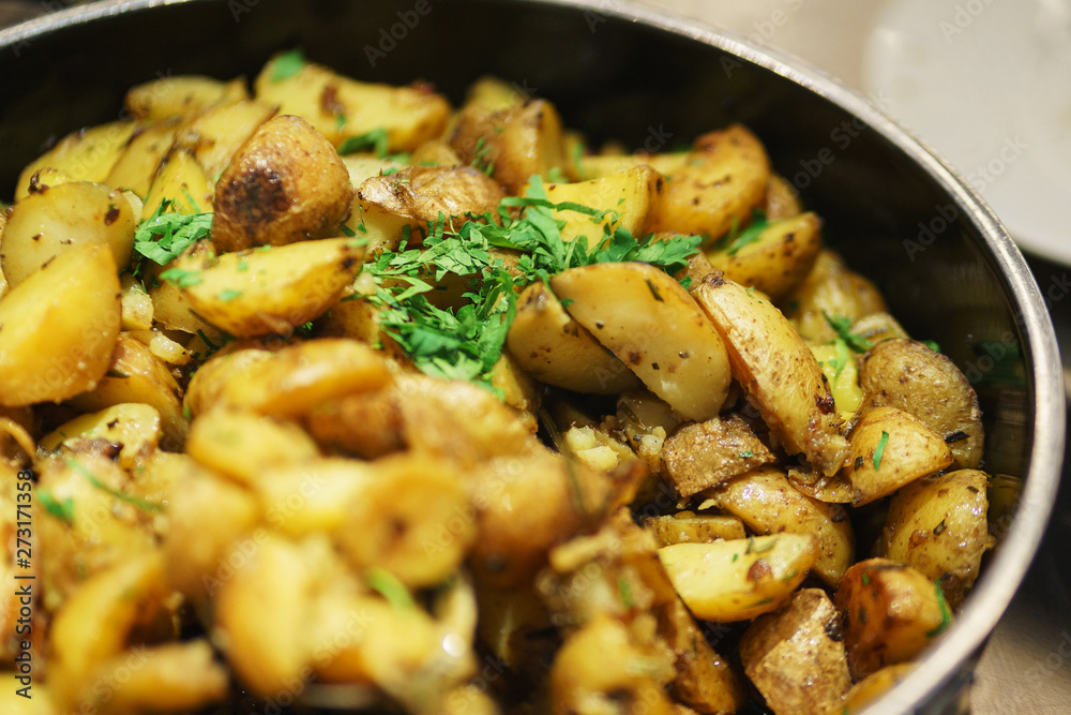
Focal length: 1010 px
the crispy potato skin at pixel (x=281, y=189) camera range - 257 millimeters.
camera depth of the browned potato piece at pixel (x=775, y=372) - 265 millimeters.
camera depth of the parsley leaf at pixel (x=168, y=234) - 276 millimeters.
front-most of the point at (x=457, y=48), the point at (x=202, y=292) - The point at (x=202, y=292).
the point at (x=516, y=314) distance to camera - 267 millimeters.
sensor-to-point at (x=922, y=474) distance - 265 millimeters.
real distance the parsley leaf at pixel (x=168, y=234) to the crispy potato skin at pixel (x=281, y=189) - 41 millimeters.
